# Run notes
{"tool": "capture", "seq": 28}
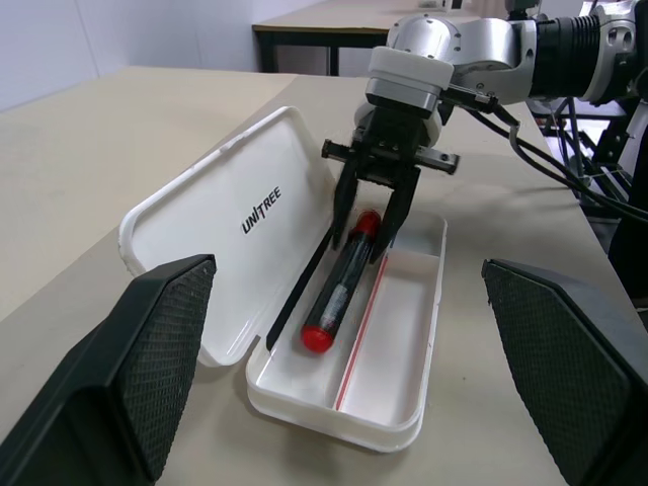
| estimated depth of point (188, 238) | 19.9 centimetres |
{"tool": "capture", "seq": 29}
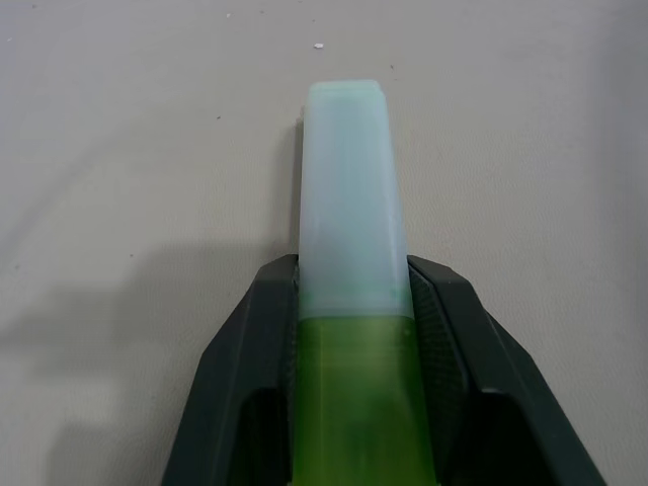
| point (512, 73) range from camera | 13.3 centimetres |
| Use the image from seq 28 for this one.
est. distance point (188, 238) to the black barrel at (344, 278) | 9.8 centimetres |
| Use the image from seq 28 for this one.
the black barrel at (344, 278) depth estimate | 24.9 centimetres |
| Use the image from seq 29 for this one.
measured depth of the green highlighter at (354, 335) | 8.0 centimetres |
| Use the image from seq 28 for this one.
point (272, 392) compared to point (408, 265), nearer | point (272, 392) |
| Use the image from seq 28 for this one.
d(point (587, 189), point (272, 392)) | 33.7 centimetres |
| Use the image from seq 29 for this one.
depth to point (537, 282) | 9.8 centimetres |
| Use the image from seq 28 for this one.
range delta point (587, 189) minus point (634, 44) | 9.7 centimetres |
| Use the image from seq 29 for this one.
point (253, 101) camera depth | 13.0 centimetres |
